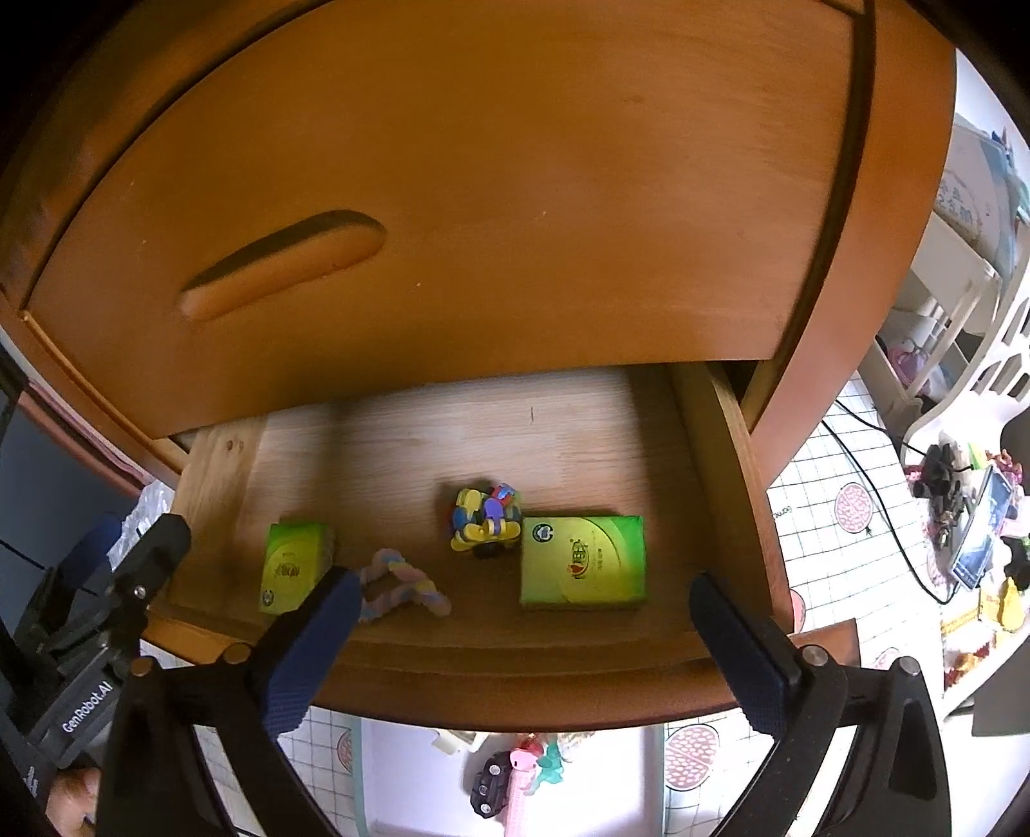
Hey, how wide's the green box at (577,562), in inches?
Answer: Somewhere near 2.5 in.
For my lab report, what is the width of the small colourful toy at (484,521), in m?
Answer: I'd estimate 0.036 m.
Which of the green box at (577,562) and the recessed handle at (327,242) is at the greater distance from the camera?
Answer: The green box.
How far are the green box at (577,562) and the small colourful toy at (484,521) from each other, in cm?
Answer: Around 5.1 cm, point to point.
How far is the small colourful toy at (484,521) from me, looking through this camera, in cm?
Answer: Somewhere near 19.6 cm.
